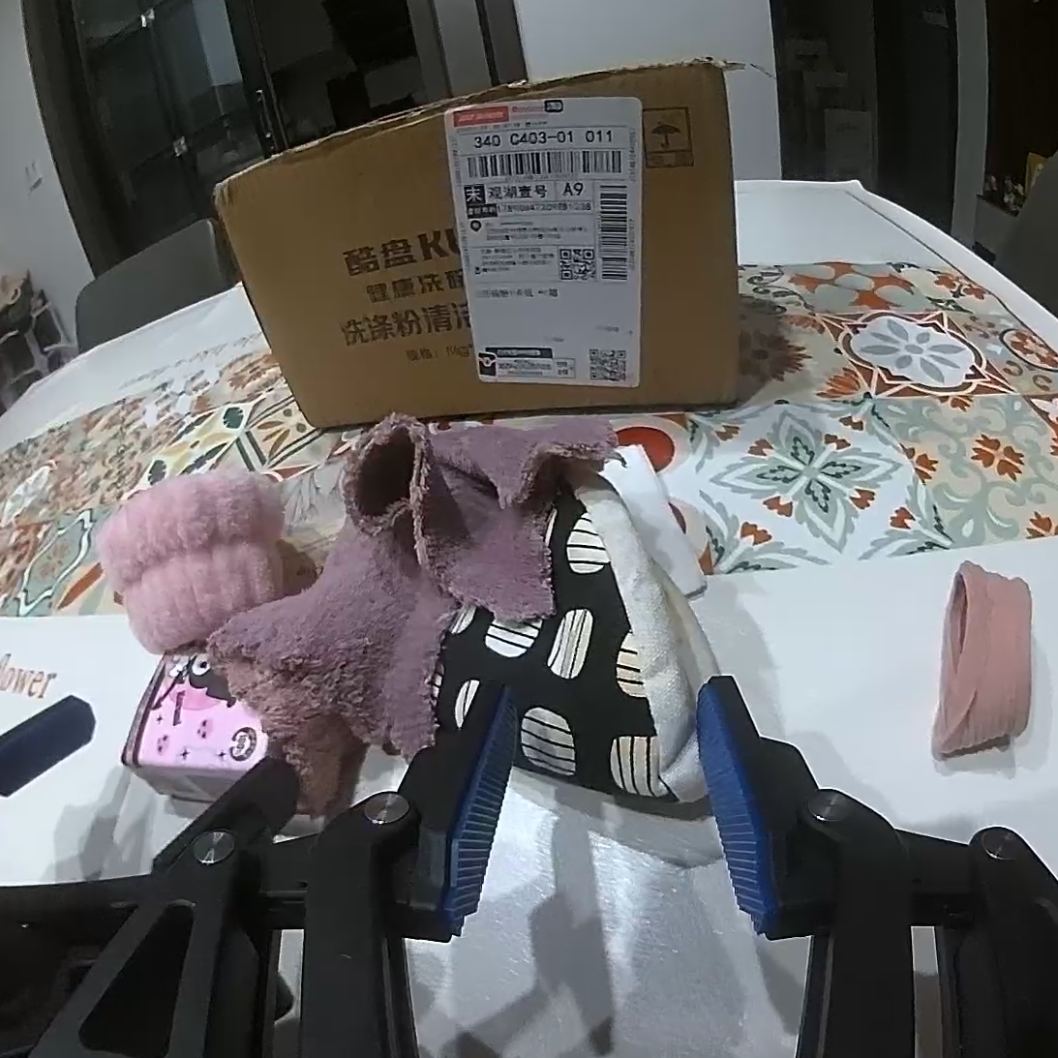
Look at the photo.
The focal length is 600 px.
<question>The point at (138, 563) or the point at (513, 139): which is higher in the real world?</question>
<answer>the point at (513, 139)</answer>
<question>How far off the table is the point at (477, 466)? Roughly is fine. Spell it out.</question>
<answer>sixty millimetres</answer>
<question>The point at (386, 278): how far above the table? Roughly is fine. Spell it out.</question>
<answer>eighty-two millimetres</answer>
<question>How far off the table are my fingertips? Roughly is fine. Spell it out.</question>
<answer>thirty-six millimetres</answer>
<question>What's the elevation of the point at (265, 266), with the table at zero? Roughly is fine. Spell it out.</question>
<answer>one hundred three millimetres</answer>
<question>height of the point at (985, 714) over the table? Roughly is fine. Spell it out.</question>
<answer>twenty-one millimetres</answer>
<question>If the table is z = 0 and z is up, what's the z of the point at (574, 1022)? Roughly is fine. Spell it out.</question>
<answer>zero millimetres</answer>
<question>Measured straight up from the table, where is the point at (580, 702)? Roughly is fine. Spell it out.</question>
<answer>forty-two millimetres</answer>
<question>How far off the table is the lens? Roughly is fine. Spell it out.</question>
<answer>one hundred fifty-two millimetres</answer>
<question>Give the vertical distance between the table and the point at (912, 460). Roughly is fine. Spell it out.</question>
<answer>zero millimetres</answer>
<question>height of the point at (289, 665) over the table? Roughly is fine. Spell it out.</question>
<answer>forty-one millimetres</answer>
